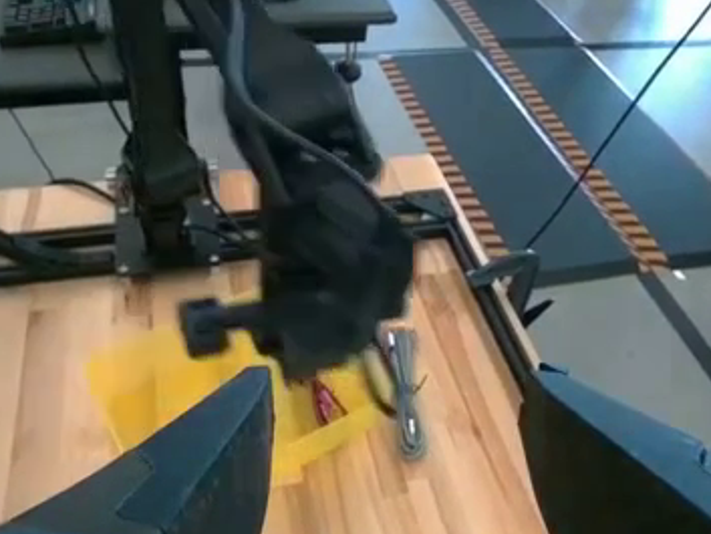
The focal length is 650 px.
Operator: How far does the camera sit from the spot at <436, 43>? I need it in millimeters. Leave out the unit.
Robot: 3264
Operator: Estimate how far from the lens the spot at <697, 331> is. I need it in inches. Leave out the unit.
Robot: 80.9
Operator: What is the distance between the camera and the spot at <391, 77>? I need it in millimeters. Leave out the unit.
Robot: 2993
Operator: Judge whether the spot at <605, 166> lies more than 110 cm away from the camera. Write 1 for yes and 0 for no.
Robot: 1
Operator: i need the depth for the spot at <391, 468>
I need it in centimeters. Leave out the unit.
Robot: 64.9
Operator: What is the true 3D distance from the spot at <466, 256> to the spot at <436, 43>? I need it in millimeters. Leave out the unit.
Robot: 2648
